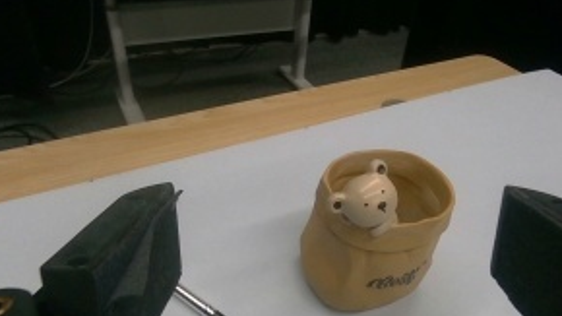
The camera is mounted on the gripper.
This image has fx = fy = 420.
Tell me the width of the tan bear-head cup in the real world. 7.2 cm
Give the true size of the tan bear-head cup along its longest axis. 10.3 cm
